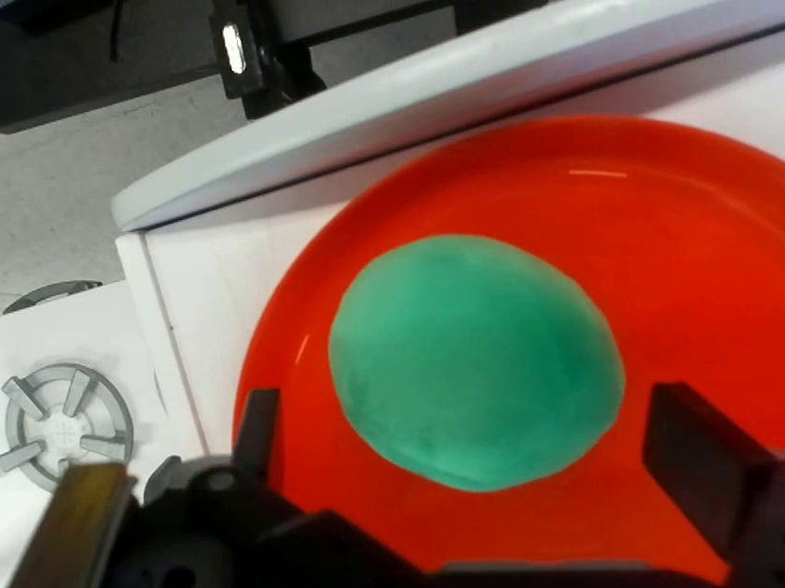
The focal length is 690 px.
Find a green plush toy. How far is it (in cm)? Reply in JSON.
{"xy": [476, 361], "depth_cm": 14.5}
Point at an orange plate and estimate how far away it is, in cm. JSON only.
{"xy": [767, 283], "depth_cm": 17.7}
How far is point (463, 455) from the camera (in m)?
0.15
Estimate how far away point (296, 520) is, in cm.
9.8
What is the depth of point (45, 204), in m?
1.14
